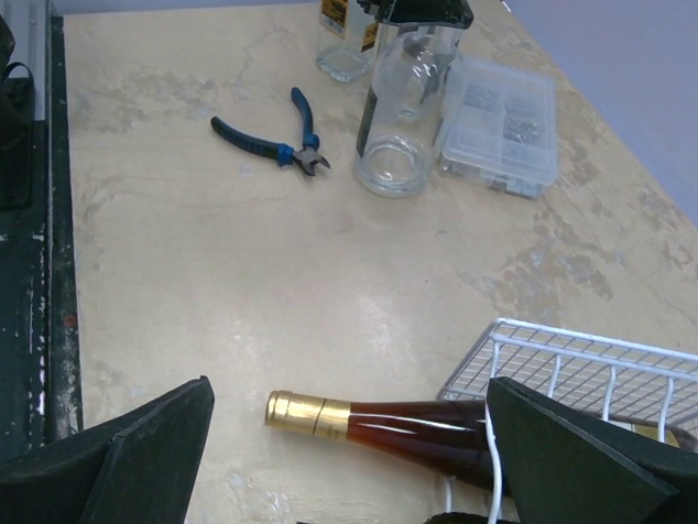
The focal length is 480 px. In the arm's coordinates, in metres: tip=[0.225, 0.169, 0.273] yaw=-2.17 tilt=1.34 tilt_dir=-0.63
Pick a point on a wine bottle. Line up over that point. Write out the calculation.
Wine bottle: pixel (428, 432)
Where the gripper would land: (303, 512)
Offset right in the picture: about 0.086 m
Offset up in the picture: about 0.046 m
Picture right, in the arm's axes = (cos(yaw), sin(yaw)) = (cos(-2.17), sin(-2.17)) = (-0.564, -0.826)
Picture up, in the arm's axes = (-sin(yaw), cos(yaw)) = (0.826, -0.564)
Move = offset right * picture right + offset up * picture up = 0.086 * (-0.564, -0.826) + 0.046 * (0.826, -0.564) = (-0.011, -0.097) m
Goal = tip + move = (0.225, 0.169) + (-0.011, -0.097) = (0.214, 0.072) m
Length of the move = sqrt((-0.011)^2 + (-0.097)^2) = 0.098 m
Lined up before moving (within 0.02 m)? 0.098 >= 0.02, so no
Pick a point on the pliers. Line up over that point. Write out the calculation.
Pliers: pixel (305, 159)
Where the gripper would land: (303, 512)
Offset right in the picture: about -0.017 m
Offset up in the picture: about 0.358 m
Picture right, in the arm's axes = (cos(yaw), sin(yaw)) = (cos(-2.17), sin(-2.17)) = (-0.564, -0.826)
Picture up, in the arm's axes = (-sin(yaw), cos(yaw)) = (0.826, -0.564)
Move = offset right * picture right + offset up * picture up = -0.017 * (-0.564, -0.826) + 0.358 * (0.826, -0.564) = (0.305, -0.188) m
Goal = tip + move = (0.225, 0.169) + (0.305, -0.188) = (0.530, -0.019) m
Length of the move = sqrt(0.305^2 + (-0.188)^2) = 0.358 m
Lined up before moving (within 0.02 m)? 0.358 >= 0.02, so no
